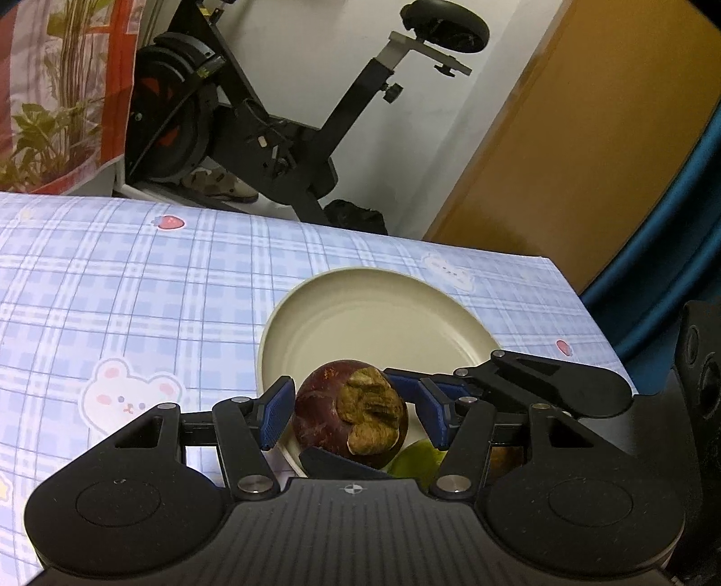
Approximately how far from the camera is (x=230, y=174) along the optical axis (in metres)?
1.047

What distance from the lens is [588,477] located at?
2.04 inches

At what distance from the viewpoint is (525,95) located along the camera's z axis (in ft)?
1.175

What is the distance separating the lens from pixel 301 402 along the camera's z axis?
0.143 metres

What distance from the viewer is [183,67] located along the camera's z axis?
64.2cm

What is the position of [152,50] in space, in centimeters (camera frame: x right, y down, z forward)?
(-56.6, -71.0, 60.7)

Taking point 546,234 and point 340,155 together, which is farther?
point 340,155

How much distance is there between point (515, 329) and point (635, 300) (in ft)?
1.231

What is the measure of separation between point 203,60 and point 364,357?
0.880 m

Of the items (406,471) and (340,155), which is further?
(340,155)

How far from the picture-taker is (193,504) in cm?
5.0

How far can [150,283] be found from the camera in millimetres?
208

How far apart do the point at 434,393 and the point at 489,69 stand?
3.532 ft

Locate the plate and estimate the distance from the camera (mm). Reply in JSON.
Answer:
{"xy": [373, 315], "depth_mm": 252}

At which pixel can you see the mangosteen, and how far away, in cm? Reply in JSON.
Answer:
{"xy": [352, 413], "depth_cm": 13.6}

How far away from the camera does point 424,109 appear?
3.023 feet

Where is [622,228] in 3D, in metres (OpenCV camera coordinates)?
(0.461, -0.131, 0.430)

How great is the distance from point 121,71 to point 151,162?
356 millimetres

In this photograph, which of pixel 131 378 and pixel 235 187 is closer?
pixel 131 378
